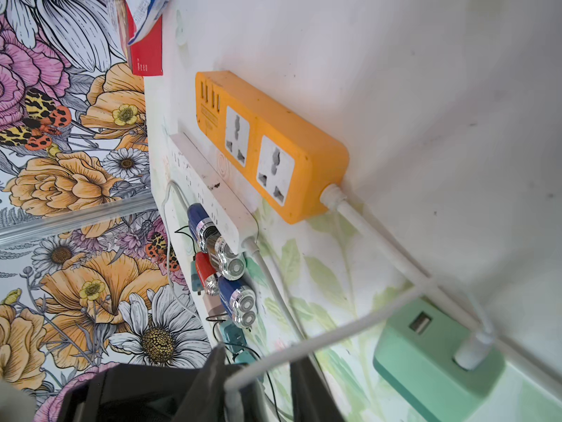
the spot at <107, 281> observed depth ... 66.7cm.
the spot at <367, 305> depth ... 16.6cm.
distance camera to the spot at <131, 223> ... 77.1cm.
true distance the spot at <131, 223> to the spot at <299, 373> ... 87.1cm.
distance the spot at <107, 281> to the spot at <145, 71> ... 60.6cm.
sensor-to-spot at <145, 71> distance ... 35.1cm.
true distance the spot at <42, 262> to the spot at <367, 305> ... 89.0cm.
